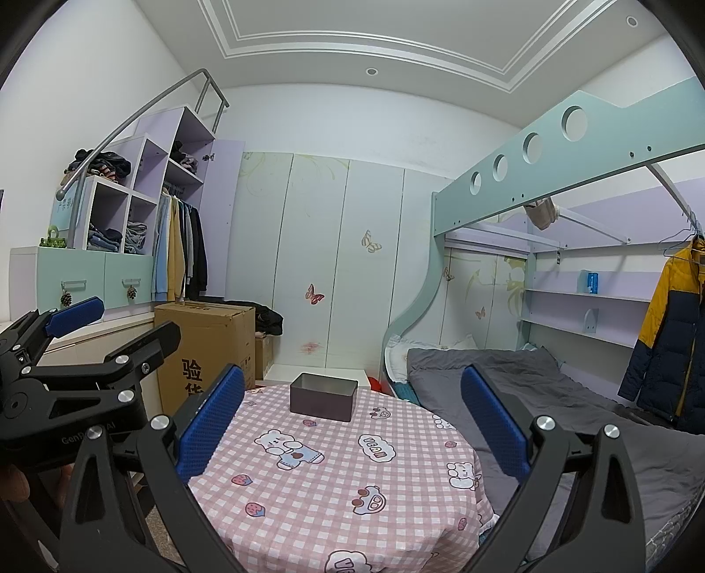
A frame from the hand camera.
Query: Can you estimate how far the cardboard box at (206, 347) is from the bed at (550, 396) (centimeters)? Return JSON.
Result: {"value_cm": 161.2}
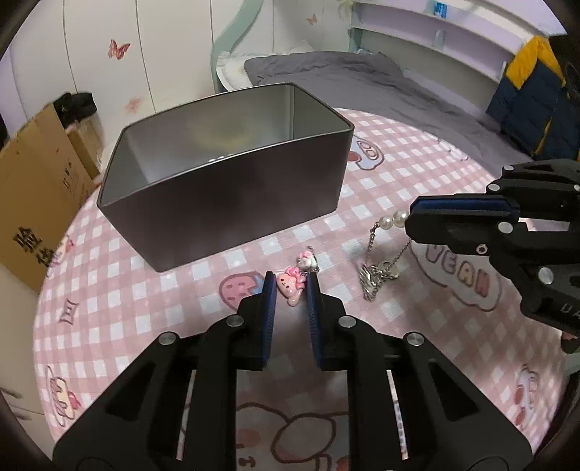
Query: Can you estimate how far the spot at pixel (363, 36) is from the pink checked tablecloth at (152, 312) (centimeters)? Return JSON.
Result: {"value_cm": 207.6}
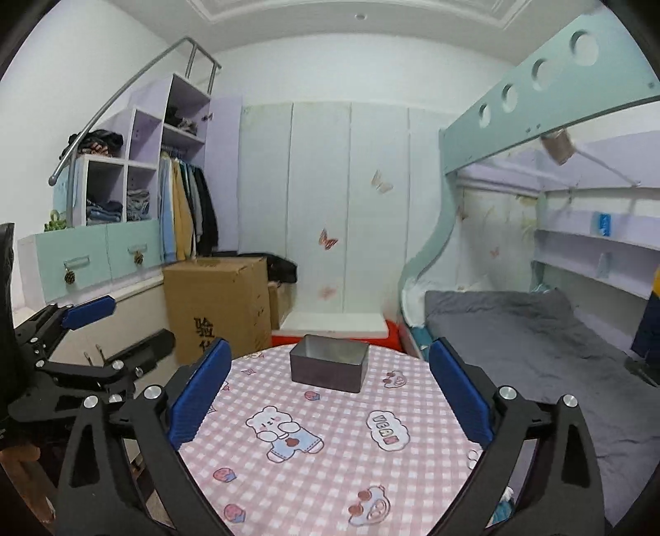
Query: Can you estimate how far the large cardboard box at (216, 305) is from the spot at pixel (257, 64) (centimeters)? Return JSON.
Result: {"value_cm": 179.6}
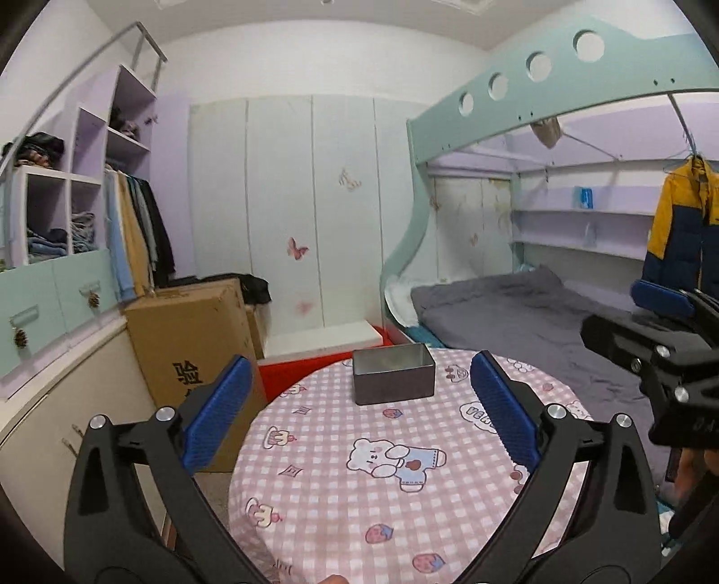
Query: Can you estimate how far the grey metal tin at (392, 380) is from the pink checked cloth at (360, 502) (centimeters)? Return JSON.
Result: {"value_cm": 22.2}
